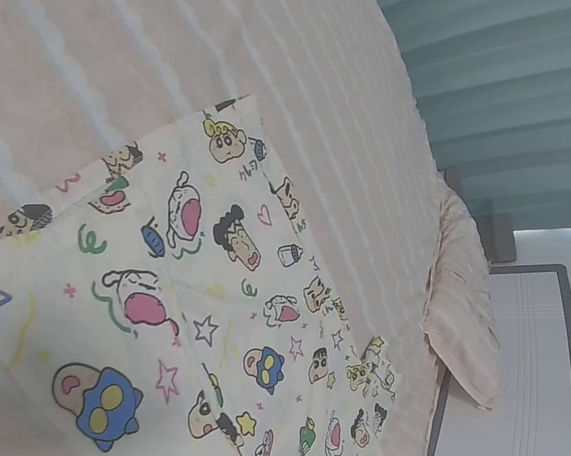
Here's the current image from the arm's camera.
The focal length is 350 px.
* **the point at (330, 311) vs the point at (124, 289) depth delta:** 24.6cm
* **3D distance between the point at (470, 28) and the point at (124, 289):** 157.2cm
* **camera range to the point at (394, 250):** 69.9cm
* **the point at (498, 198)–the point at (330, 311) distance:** 159.7cm
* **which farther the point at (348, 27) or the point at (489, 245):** the point at (489, 245)
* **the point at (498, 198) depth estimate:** 166.0cm
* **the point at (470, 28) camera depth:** 125.8cm
